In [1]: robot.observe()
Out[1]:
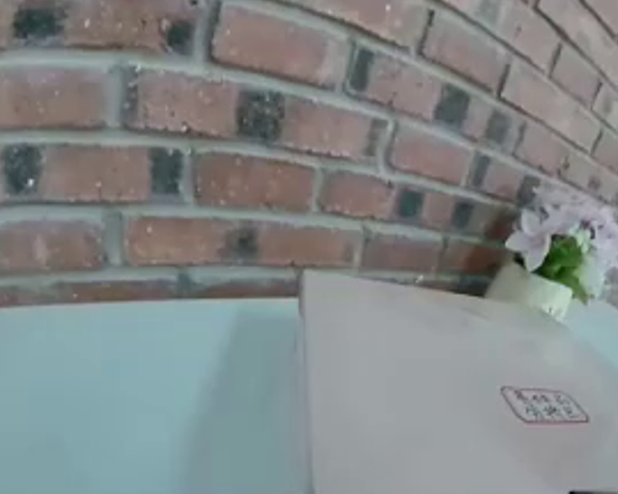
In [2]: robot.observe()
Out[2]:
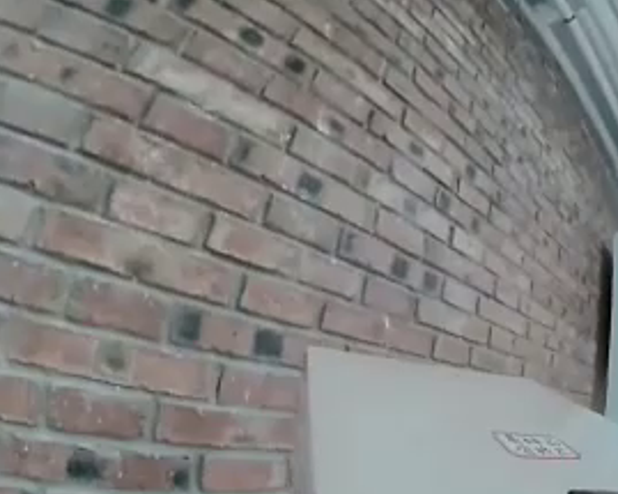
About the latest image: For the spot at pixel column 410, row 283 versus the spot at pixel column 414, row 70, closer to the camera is the spot at pixel column 410, row 283.
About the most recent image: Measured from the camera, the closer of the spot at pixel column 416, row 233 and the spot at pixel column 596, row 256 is the spot at pixel column 416, row 233.
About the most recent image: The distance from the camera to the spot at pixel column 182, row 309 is 423 millimeters.
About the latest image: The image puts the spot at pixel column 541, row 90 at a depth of 1042 millimeters.
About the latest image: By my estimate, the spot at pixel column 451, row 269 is 651 millimeters from the camera.
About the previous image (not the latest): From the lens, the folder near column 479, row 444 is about 95 millimeters away.
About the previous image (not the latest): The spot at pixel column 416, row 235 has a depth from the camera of 414 millimeters.
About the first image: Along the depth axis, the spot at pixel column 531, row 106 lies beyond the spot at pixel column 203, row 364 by 111 millimeters.
